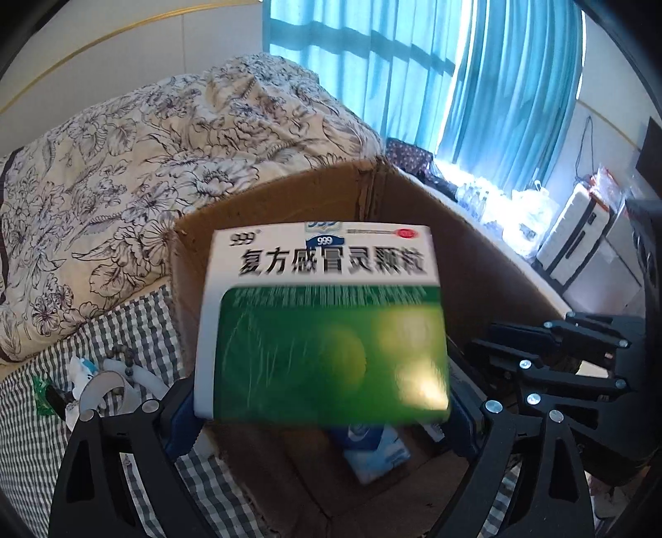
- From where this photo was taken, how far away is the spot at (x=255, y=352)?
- About 0.082m
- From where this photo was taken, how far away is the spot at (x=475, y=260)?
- About 0.193m
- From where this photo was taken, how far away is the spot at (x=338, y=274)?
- About 0.089m
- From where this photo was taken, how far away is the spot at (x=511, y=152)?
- About 1.336m
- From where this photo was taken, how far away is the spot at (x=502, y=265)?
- About 0.168m
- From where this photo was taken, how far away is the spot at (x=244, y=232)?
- About 0.097m
